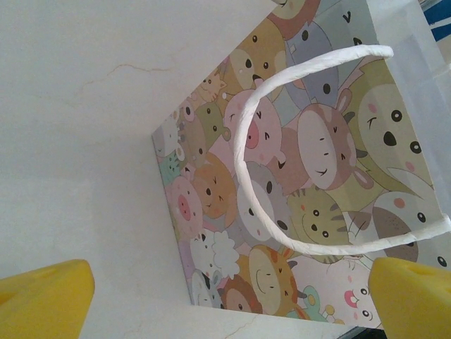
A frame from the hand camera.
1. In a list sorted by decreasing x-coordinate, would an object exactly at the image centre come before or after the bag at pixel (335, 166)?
after
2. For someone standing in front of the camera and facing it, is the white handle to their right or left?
left
